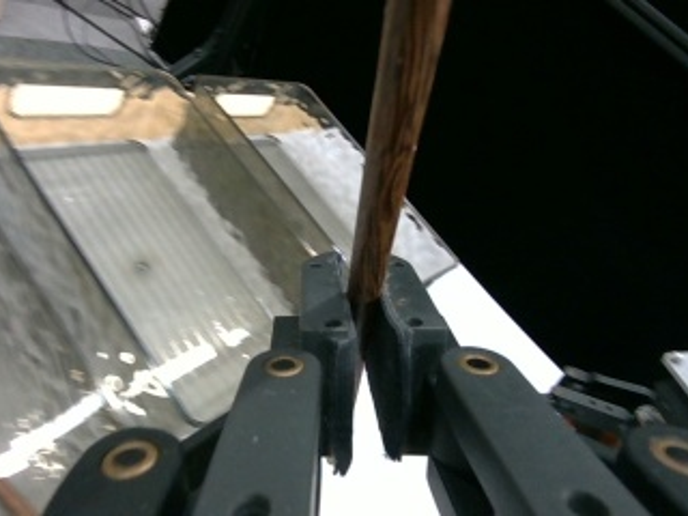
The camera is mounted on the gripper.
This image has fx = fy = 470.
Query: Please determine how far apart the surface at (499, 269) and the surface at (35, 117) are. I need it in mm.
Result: 1103 millimetres.
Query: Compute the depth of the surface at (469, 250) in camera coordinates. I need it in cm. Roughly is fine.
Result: 126 centimetres.
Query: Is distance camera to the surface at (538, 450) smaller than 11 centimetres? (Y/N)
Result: Y.
